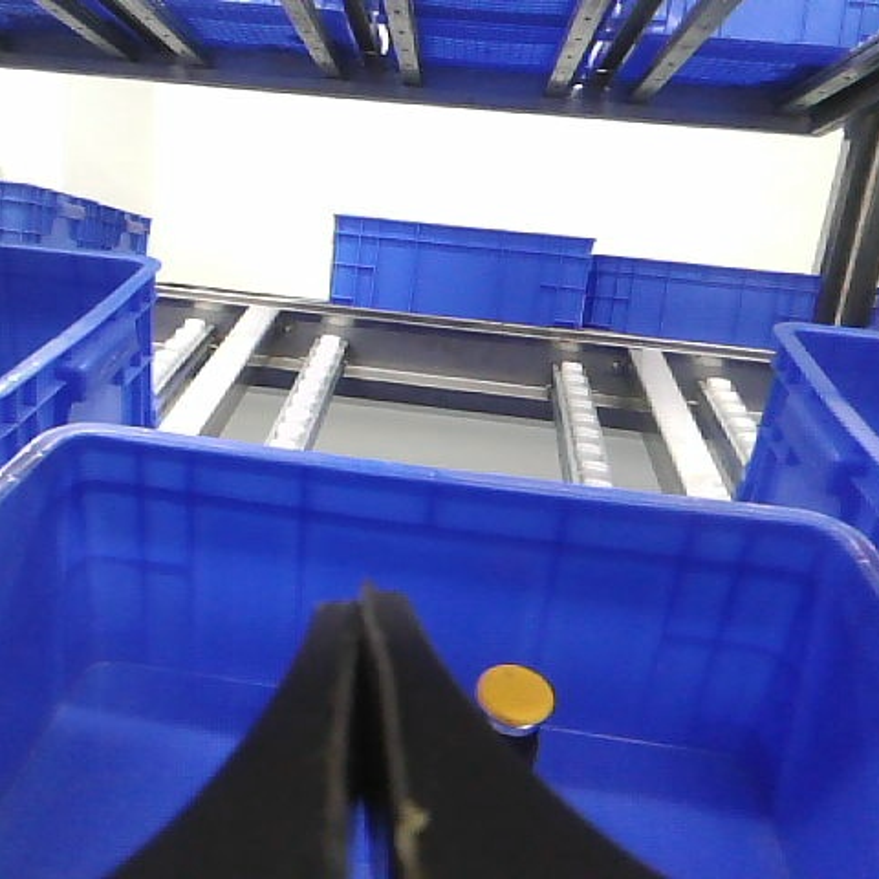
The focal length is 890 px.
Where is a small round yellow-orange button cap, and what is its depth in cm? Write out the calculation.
Location: (515, 694)
Edges: (477, 695), (553, 695)
Span in pixels = 553 - 477 = 76 px
Physical span ≈ 3.8 cm
Depth = focal length * physical span / span in pixels = 890 * 3.8 / 76 = 44.5 cm
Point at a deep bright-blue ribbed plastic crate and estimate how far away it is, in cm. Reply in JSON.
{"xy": [848, 425], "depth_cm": 56.8}
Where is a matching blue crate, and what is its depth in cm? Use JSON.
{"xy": [33, 694], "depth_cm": 48.1}
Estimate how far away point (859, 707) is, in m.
0.404
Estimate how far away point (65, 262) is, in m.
0.783
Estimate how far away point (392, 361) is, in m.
1.128
